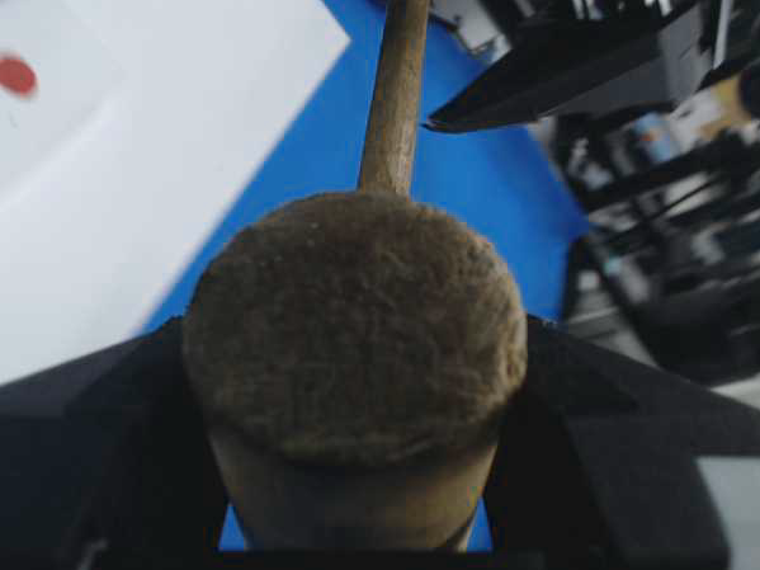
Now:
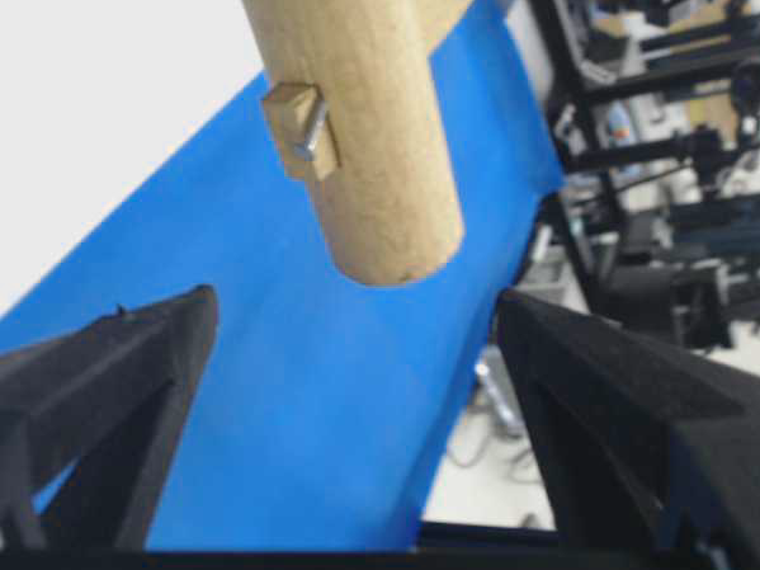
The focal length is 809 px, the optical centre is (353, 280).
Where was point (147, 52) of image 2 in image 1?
[97, 218]
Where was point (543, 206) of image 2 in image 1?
[573, 251]
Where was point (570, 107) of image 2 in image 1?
[580, 141]
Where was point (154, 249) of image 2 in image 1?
hidden
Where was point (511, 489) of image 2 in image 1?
hidden
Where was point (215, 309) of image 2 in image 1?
moved
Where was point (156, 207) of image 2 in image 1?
hidden
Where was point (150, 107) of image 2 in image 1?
[109, 275]
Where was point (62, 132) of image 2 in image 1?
[13, 330]
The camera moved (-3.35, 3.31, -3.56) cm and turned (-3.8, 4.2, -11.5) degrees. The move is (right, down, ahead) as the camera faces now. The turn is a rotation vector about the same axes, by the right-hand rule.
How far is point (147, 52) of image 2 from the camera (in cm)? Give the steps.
Match in image 1: (97, 218)
Lens distortion: small
Without the rotation = (97, 218) rotated by (3.8, -4.2, 11.5) degrees = (51, 104)
Shift in x = 51 - 147 = -96 px
Pixels from centre = 51 - 353 = -302 px
Depth = (focal length * move right - pixels from centre * move ahead) / shift = (809 * (-3.35) - (-302) * (-3.56)) / (-96) = (-2710.15 - 1075.12) / (-96) = -3785.27 / (-96) = 39.4 cm
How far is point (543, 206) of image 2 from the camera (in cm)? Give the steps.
Match in image 1: (573, 251)
Lens distortion: small
Without the rotation = (573, 251) rotated by (3.8, -4.2, 11.5) degrees = (518, 236)
Shift in y = 236 - 206 = 30 px
Pixels from centre = 236 - 280 = -44 px
Depth = (focal length * move down - pixels from centre * move ahead) / shift = (809 * 3.31 - (-44) * (-3.56)) / 30 = (2677.79 - 156.64) / 30 = 2521.15 / 30 = 84.0 cm
